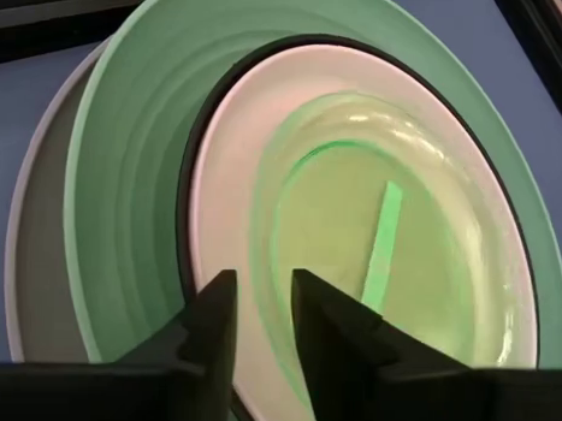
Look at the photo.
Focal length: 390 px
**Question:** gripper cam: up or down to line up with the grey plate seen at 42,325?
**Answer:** down

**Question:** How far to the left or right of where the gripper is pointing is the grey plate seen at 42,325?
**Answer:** left by 6.4 centimeters

